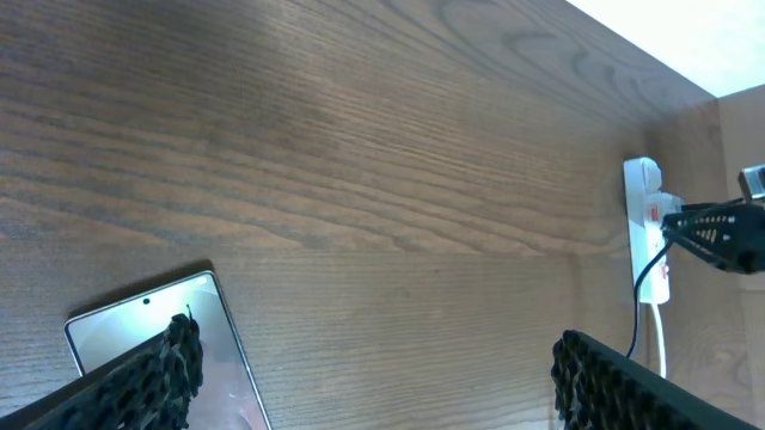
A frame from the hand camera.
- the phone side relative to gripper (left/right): left
